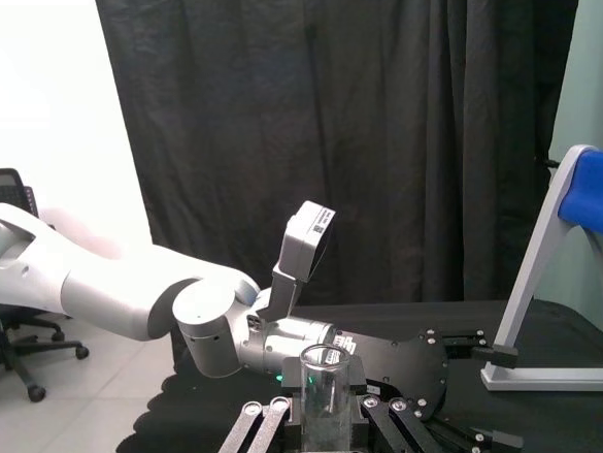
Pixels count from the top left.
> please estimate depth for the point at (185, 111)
1.278 m
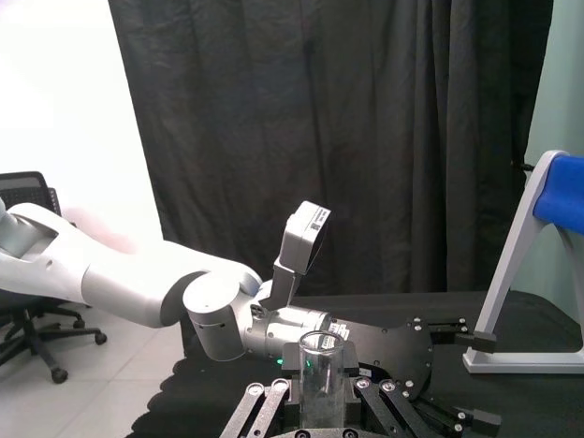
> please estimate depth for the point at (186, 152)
1.317 m
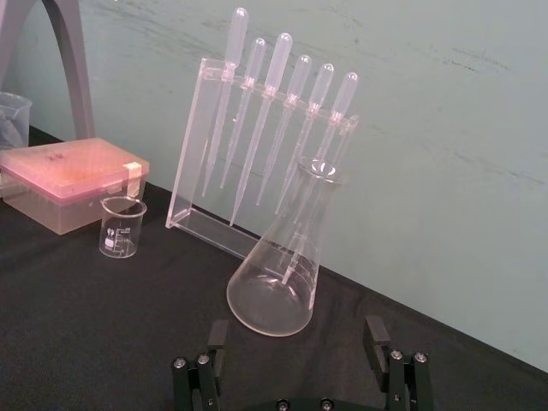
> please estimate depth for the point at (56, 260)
0.295 m
